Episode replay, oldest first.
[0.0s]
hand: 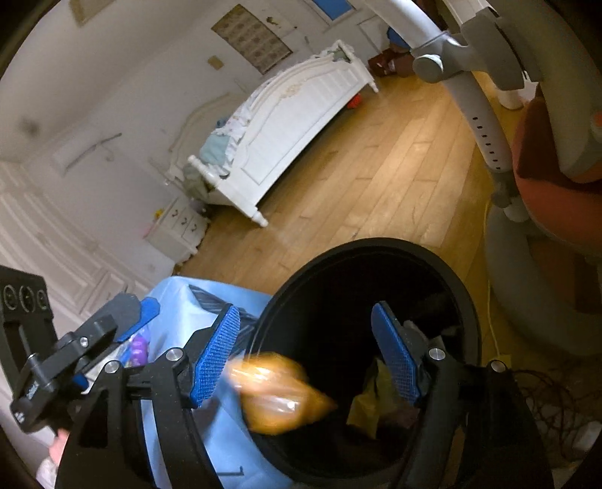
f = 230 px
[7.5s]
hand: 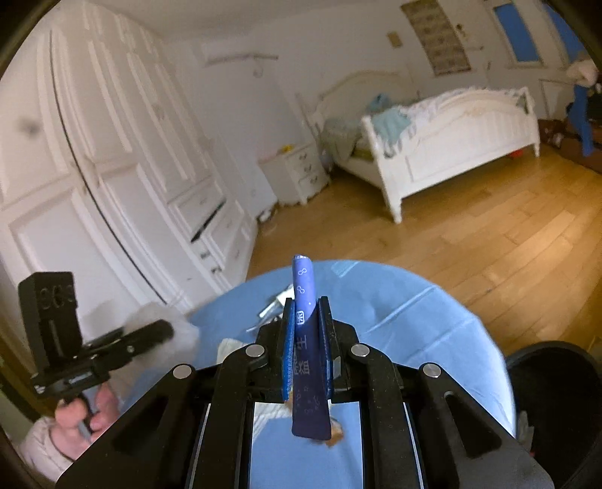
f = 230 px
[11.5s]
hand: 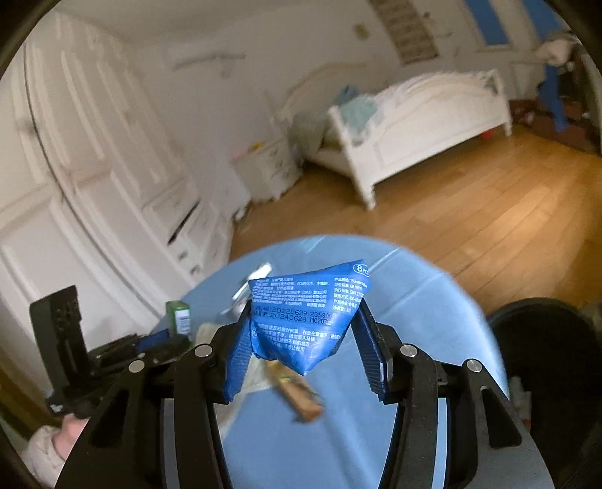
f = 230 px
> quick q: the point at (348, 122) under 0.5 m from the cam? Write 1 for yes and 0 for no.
0
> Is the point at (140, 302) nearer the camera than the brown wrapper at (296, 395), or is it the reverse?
brown wrapper at (296, 395)
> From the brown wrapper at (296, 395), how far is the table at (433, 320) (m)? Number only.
0.14
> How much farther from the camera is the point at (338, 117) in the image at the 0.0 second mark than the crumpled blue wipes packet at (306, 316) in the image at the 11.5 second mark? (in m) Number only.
2.00
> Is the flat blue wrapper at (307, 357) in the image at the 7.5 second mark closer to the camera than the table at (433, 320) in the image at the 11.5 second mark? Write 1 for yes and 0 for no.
1
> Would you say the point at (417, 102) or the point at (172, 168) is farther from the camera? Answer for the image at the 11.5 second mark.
point at (172, 168)
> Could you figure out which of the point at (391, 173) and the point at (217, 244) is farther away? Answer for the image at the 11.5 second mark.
point at (217, 244)
